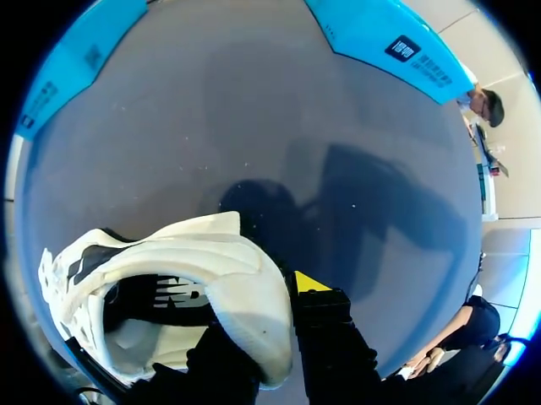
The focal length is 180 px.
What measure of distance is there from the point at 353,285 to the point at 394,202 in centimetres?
11.6

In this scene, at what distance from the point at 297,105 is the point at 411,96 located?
0.272 metres

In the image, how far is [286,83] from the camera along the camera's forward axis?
6.72 inches

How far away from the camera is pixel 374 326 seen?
0.187 meters

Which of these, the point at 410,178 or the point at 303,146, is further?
the point at 410,178

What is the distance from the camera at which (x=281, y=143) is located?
0.166 meters

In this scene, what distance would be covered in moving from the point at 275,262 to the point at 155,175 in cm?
14.4

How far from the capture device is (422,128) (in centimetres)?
23.1

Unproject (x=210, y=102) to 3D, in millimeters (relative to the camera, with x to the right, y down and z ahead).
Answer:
(-74, -109, 151)

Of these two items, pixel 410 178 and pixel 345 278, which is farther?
pixel 410 178

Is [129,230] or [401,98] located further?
[401,98]

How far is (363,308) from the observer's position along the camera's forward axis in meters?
0.182

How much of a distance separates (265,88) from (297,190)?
0.121 metres

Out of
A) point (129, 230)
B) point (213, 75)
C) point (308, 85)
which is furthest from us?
point (308, 85)

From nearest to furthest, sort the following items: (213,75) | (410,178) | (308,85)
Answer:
(213,75) < (308,85) < (410,178)

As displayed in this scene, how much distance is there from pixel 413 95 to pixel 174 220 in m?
0.453

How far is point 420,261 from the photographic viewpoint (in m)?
0.213

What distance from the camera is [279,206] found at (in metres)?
0.164

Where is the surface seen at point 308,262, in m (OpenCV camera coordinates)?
(0.025, 0.054, 0.168)

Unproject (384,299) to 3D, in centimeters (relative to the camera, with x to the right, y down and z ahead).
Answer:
(13.9, 12.7, 19.1)

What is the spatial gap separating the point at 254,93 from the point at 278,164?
0.086 metres

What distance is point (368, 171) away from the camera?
190mm

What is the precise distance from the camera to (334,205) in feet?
0.580
